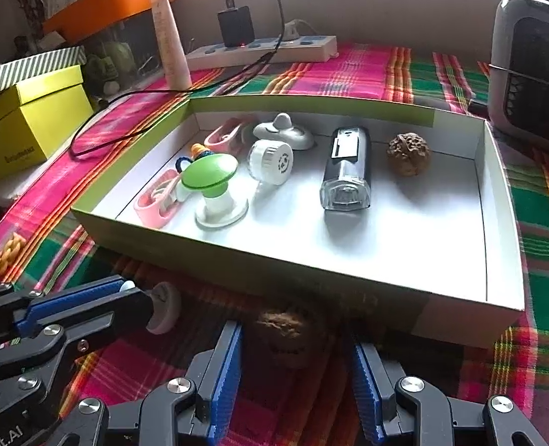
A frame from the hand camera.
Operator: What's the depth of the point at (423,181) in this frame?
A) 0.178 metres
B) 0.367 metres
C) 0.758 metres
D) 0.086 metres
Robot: A)
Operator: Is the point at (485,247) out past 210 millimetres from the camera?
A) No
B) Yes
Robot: A)
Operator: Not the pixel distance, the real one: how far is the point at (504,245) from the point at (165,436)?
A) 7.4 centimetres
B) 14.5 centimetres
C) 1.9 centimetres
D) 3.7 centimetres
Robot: B)
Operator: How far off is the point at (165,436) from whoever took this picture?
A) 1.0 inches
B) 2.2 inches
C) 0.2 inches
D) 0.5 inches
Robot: B)
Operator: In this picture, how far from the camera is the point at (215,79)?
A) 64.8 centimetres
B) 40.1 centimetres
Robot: B)
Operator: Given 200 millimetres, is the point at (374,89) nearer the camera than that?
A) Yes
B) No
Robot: B)
